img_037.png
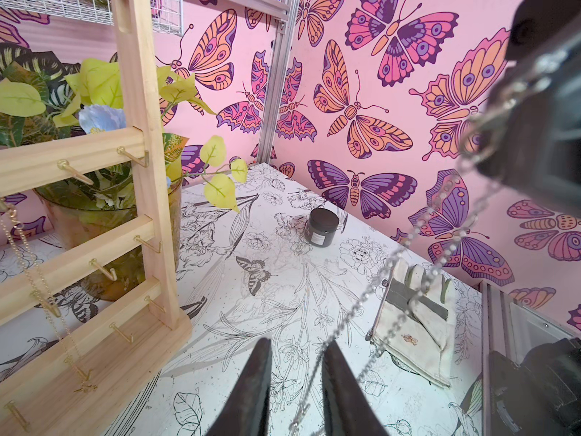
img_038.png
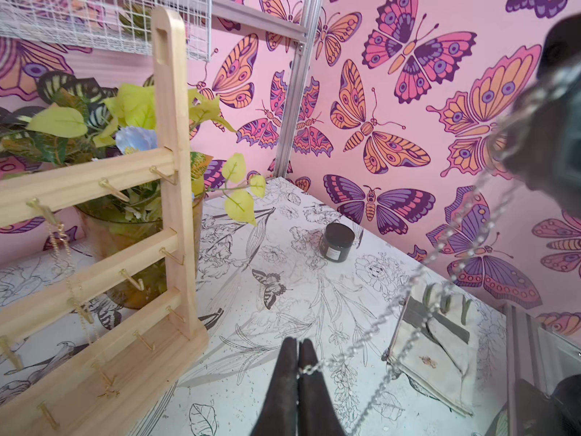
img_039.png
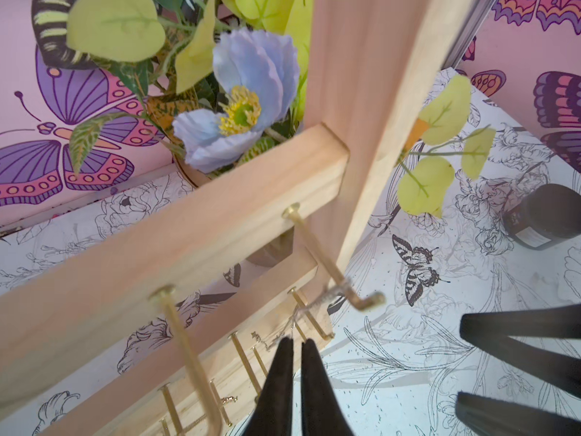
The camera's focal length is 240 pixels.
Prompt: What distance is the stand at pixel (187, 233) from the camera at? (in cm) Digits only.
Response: 6.1

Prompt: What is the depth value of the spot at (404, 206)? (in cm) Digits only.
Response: 18.1

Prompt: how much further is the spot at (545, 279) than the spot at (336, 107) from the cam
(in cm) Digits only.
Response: 26.1

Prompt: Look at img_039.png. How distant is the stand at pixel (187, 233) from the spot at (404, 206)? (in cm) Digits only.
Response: 16.4

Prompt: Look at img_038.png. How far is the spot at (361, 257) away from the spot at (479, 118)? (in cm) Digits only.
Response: 38.2

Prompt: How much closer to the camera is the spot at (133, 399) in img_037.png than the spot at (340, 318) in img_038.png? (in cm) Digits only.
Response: 16.3

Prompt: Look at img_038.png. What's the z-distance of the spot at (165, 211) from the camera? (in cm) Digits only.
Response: 27.1

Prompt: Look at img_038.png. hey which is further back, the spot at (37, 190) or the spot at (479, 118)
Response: spot at (479, 118)

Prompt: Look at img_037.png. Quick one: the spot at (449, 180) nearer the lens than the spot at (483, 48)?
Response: No.

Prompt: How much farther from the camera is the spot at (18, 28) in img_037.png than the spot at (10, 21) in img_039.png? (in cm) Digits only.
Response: 10.4

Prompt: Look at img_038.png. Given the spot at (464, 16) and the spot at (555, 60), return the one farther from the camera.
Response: spot at (464, 16)

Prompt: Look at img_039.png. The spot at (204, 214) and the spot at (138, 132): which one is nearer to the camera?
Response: spot at (204, 214)

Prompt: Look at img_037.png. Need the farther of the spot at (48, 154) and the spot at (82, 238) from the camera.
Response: spot at (82, 238)

